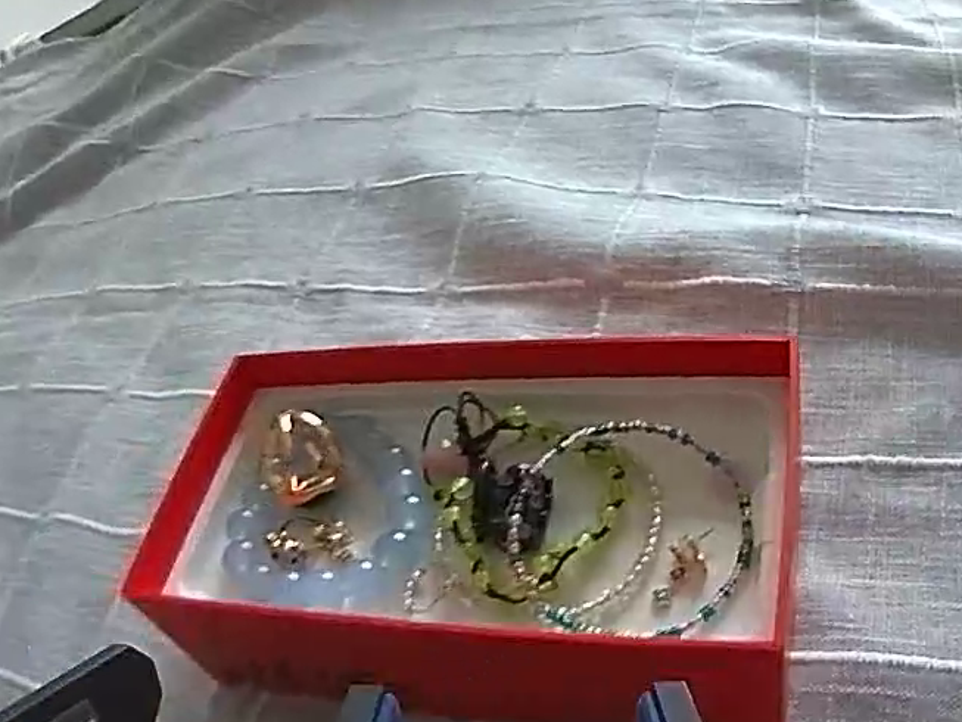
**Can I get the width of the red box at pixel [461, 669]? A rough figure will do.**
107mm.

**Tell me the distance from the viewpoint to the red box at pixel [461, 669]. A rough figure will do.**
222mm.

